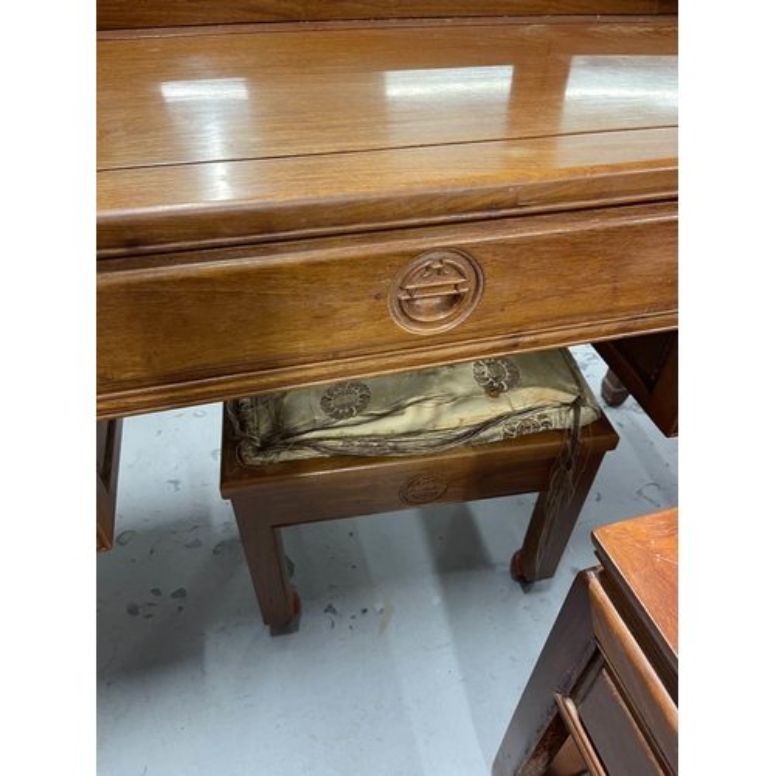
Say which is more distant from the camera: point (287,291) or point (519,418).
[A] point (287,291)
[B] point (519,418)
[B] point (519,418)
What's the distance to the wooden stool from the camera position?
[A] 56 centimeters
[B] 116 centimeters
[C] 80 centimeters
[B] 116 centimeters
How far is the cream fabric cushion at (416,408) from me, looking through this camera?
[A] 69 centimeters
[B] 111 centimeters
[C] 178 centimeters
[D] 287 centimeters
[B] 111 centimeters
